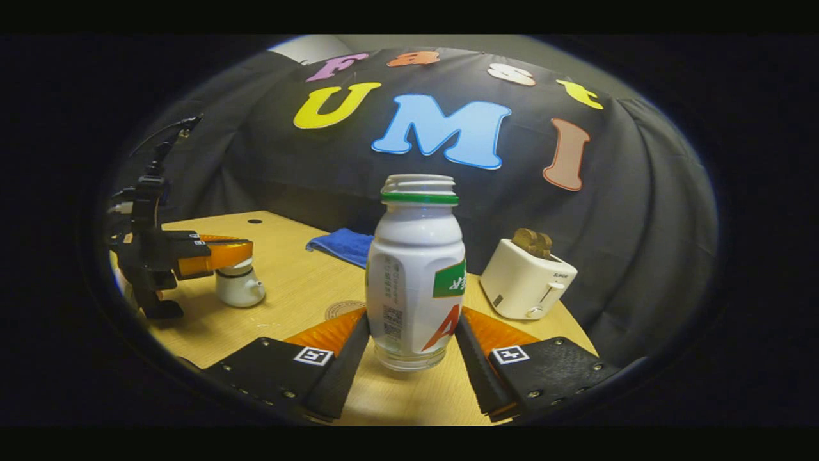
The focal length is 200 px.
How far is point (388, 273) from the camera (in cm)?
9.7
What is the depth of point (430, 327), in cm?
10.4
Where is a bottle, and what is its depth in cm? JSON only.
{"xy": [416, 258], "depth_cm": 9.0}
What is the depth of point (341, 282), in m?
0.344
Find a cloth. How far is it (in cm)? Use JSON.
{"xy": [345, 244], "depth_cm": 46.4}
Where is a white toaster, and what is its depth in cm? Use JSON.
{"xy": [524, 279], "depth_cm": 28.2}
